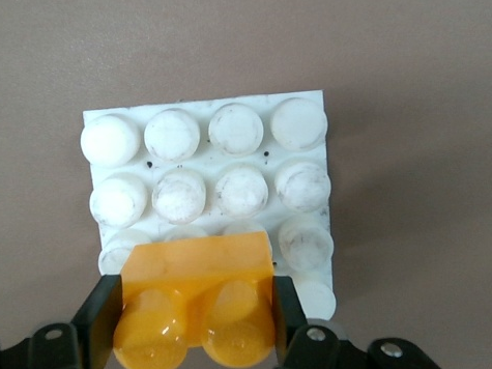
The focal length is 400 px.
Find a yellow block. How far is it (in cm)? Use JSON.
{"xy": [199, 291], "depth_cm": 15.2}
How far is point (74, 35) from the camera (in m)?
0.21
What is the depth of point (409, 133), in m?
0.22
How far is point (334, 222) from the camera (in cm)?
22.7
